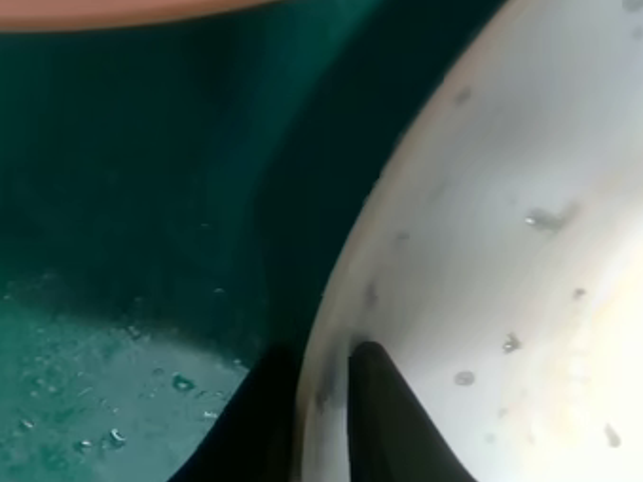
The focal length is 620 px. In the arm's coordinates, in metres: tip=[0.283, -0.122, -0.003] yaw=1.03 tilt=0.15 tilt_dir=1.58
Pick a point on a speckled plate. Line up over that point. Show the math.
Speckled plate: pixel (628, 278)
Where the gripper would land: (318, 366)
Offset right in the image ≈ 0.052 m
Offset up in the image ≈ 0.011 m
Image right, in the arm's axes = (cos(yaw), sin(yaw)) = (cos(1.03), sin(1.03)) = (0.515, 0.857)
Image up, in the arm's axes = (-sin(yaw), cos(yaw)) = (-0.857, 0.515)
Move = offset right × image right + offset up × image up = 0.052 × (0.515, 0.857) + 0.011 × (-0.857, 0.515) = (0.017, 0.050) m
Goal = tip + move = (0.283, -0.122) + (0.017, 0.050) = (0.300, -0.072) m
Length of the move = √(0.017² + 0.050²) = 0.053 m
Lined up before the move (within 0.02 m)? 0.053 ≥ 0.02, so no
